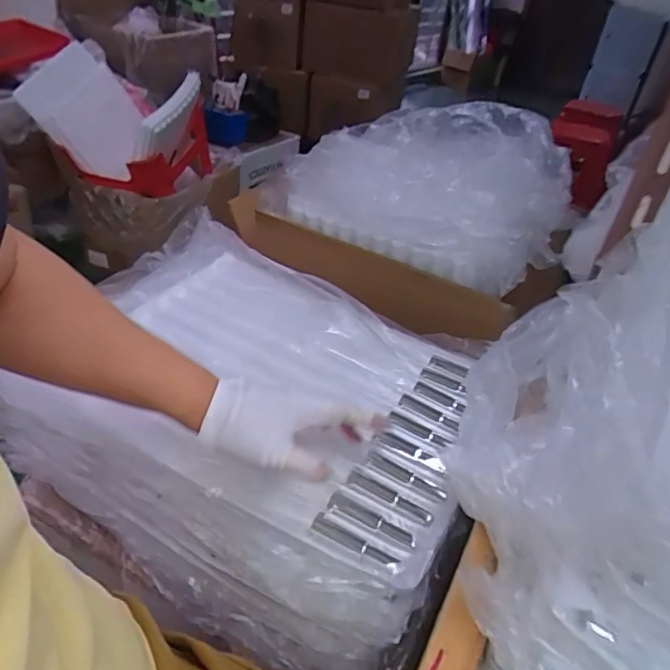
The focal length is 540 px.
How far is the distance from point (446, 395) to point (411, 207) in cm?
24.9

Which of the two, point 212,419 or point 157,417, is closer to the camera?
point 212,419

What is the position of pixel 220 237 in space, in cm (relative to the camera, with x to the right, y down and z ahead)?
(-16.0, -13.6, 75.5)

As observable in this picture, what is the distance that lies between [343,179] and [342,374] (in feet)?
0.865

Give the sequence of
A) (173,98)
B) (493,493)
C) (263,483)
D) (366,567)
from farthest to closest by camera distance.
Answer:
(173,98) > (263,483) > (366,567) > (493,493)

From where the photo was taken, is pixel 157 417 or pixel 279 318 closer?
pixel 157 417

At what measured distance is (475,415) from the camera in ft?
1.427

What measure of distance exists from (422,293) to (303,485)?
0.326 meters

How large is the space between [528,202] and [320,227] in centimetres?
28.6

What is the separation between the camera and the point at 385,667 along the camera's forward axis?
485 mm

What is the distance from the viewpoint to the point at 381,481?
1.617 feet

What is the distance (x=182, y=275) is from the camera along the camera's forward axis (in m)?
0.701

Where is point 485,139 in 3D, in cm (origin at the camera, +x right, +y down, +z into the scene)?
(22.2, -28.8, 79.3)

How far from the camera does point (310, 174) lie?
2.424ft

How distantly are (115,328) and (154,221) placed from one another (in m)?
1.360

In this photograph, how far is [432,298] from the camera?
0.700m

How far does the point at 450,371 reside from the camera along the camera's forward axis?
62.3 cm

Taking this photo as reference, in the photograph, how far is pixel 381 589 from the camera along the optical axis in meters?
0.435

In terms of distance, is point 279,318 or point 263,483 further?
point 279,318

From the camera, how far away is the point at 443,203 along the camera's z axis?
668 mm

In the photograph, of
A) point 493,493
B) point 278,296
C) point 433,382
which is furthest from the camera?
point 278,296

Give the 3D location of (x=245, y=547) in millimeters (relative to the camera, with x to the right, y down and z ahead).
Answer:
(-77, 183, 464)

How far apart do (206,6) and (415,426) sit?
2.350 meters
